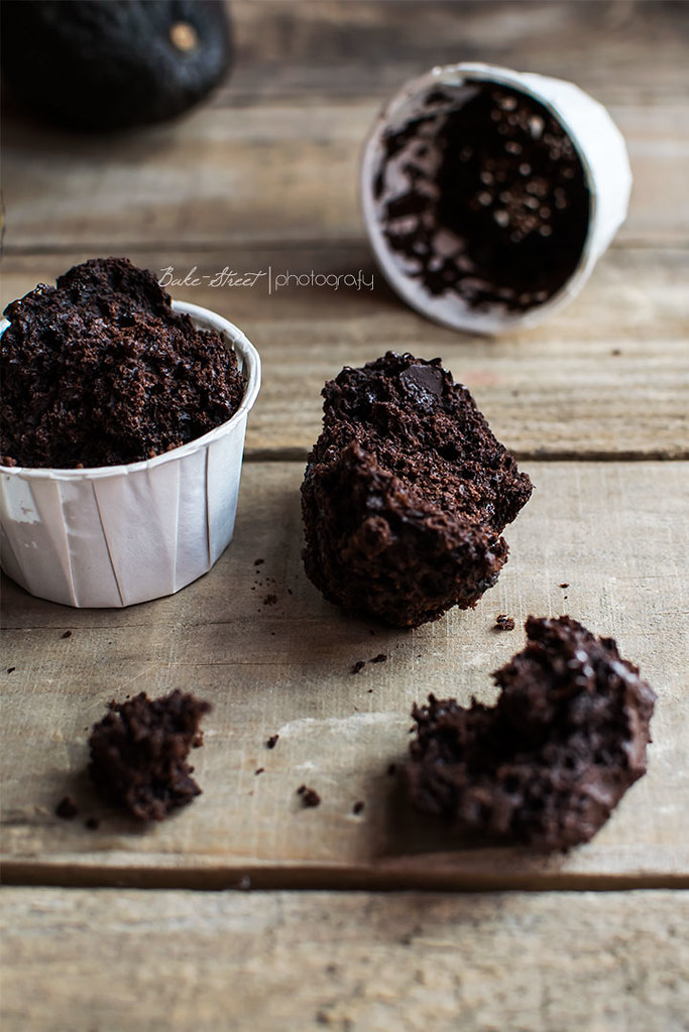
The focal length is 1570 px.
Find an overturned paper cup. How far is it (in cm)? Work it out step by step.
Position in the image: (491, 195)
Edge pixels: (398, 293), (587, 95)
Size in pixels = sqrt((587 - 398)**2 + (293 - 95)**2) = 274 px
Actual size ~ 6.9 cm
Depth = focal length * actual size / size in pixels = 1570 * 6.9 / 274 = 39.5 cm
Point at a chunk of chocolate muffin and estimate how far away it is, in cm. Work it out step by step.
Position in the image: (405, 495)
Edge pixels: (400, 356), (412, 625)
Size in pixels = sqrt((412 - 400)**2 + (625 - 356)**2) = 269 px
Actual size ~ 5.2 cm
Depth = focal length * actual size / size in pixels = 1570 * 5.2 / 269 = 30.3 cm
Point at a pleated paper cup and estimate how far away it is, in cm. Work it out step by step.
Position in the image: (590, 154)
Edge pixels: (383, 271), (608, 117)
Size in pixels = sqrt((608 - 383)**2 + (271 - 117)**2) = 273 px
Actual size ~ 6.6 cm
Depth = focal length * actual size / size in pixels = 1570 * 6.6 / 273 = 38.0 cm
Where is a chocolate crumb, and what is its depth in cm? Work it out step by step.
Position in the image: (146, 754)
Edge pixels: (127, 810), (171, 691)
Size in pixels = sqrt((171 - 127)**2 + (810 - 691)**2) = 127 px
Actual size ~ 2.3 cm
Depth = focal length * actual size / size in pixels = 1570 * 2.3 / 127 = 28.4 cm
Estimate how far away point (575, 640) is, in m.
0.280
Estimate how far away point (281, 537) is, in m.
0.332
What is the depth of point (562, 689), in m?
0.276
